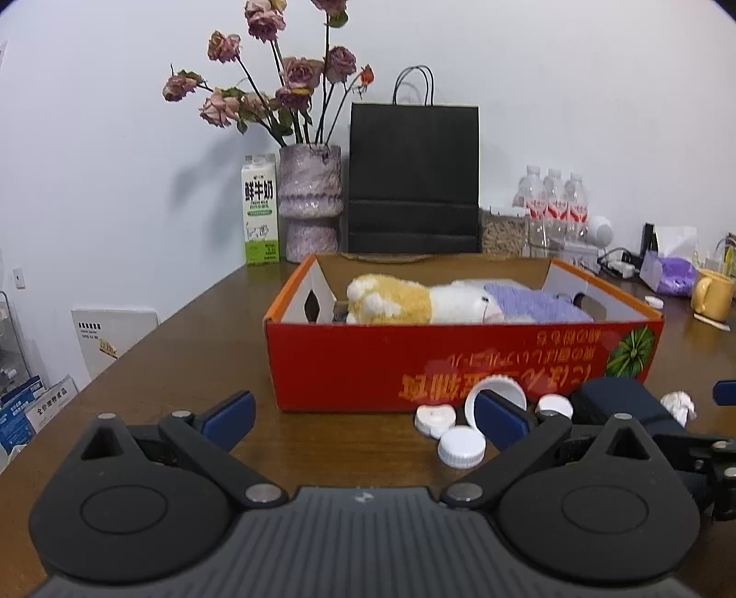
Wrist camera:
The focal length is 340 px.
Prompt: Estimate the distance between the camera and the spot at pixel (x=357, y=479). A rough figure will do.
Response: approx. 18 centimeters

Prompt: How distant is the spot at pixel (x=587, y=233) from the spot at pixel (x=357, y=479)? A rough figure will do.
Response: approx. 80 centimeters

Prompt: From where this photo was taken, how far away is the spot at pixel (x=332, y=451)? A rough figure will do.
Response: approx. 21 centimeters

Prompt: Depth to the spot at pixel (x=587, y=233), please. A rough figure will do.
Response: approx. 69 centimeters

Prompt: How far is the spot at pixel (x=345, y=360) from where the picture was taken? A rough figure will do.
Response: approx. 22 centimeters

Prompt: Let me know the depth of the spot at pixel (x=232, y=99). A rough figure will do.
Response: approx. 50 centimeters

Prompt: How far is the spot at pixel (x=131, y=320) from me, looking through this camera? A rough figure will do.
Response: approx. 88 centimeters

